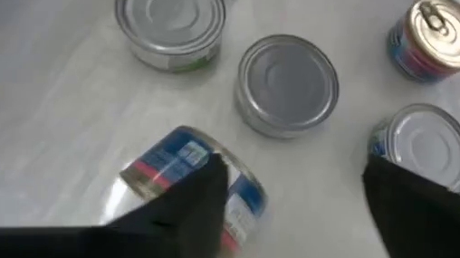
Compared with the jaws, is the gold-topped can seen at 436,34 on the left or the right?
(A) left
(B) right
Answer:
(B) right
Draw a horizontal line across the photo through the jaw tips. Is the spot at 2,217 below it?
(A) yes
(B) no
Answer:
(A) yes
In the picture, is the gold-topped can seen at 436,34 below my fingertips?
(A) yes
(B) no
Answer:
(B) no
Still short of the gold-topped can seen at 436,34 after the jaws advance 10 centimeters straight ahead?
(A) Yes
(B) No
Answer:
(A) Yes
